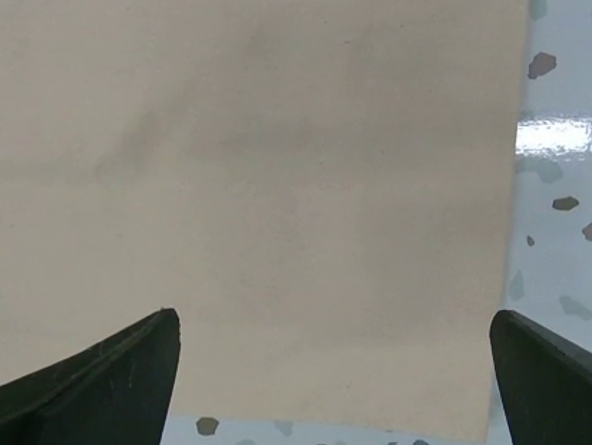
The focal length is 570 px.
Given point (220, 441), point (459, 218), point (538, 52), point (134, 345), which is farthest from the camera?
point (220, 441)

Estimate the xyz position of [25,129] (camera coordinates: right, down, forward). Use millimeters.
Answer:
(-117, -40, 256)

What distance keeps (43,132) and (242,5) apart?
105 millimetres

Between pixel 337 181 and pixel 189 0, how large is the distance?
9.0 cm

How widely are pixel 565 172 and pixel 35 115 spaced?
0.224 metres

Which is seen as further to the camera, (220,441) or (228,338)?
(220,441)

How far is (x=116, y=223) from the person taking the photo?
267 millimetres

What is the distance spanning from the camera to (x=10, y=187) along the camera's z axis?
269 millimetres

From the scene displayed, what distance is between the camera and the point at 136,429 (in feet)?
0.387

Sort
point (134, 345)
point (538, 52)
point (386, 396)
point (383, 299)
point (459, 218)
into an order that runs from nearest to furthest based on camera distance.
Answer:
1. point (134, 345)
2. point (538, 52)
3. point (459, 218)
4. point (383, 299)
5. point (386, 396)

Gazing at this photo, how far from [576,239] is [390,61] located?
109mm

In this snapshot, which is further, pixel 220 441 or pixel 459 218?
pixel 220 441

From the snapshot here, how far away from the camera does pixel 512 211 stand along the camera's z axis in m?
0.233

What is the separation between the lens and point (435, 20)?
0.209 metres

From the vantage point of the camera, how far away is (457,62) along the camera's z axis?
21.3 cm

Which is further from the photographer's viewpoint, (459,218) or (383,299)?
(383,299)

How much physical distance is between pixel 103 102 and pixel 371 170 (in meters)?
0.115

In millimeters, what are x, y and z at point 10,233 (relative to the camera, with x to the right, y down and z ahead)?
(-136, 6, 279)

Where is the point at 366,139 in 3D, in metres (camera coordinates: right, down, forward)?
(0.029, -0.033, 0.231)

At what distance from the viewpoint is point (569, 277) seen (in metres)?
0.239

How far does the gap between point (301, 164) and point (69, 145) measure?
0.336 feet

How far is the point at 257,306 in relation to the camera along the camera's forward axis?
0.272m

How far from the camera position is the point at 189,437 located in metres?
0.316
